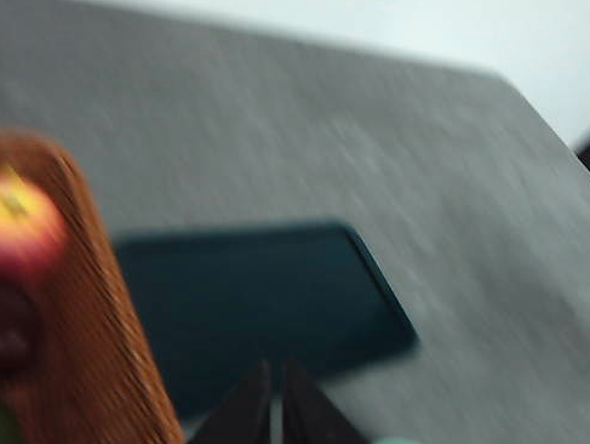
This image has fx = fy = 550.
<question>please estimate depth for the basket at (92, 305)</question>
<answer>~35.9 cm</answer>
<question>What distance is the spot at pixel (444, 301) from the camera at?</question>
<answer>~62.2 cm</answer>
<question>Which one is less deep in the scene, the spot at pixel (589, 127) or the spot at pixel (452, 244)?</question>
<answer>the spot at pixel (452, 244)</answer>
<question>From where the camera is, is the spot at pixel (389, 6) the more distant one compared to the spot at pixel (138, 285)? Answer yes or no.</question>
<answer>yes</answer>
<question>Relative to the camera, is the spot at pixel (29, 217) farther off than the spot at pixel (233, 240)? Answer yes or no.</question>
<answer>no</answer>
